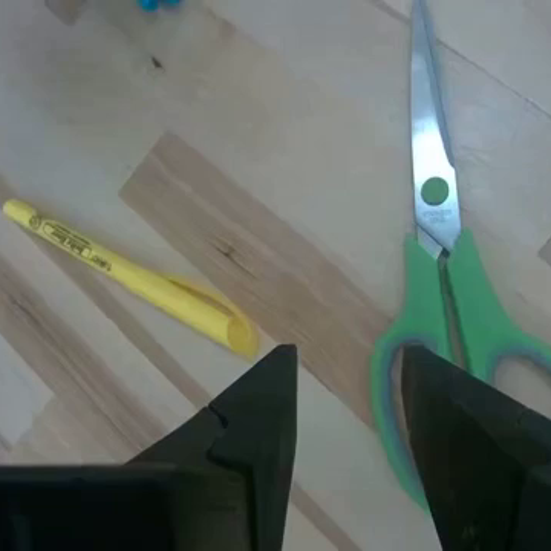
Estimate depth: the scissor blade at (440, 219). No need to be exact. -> 190 millimetres
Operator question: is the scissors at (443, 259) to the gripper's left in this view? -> No
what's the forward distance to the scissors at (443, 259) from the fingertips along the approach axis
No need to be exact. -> 85 millimetres
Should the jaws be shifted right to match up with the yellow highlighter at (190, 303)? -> No
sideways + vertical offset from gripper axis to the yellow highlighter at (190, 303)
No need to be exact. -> 56 millimetres left, 26 millimetres down
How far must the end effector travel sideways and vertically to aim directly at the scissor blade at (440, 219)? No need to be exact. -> 42 millimetres right, 10 millimetres up
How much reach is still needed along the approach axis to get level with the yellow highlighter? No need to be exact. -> 91 millimetres
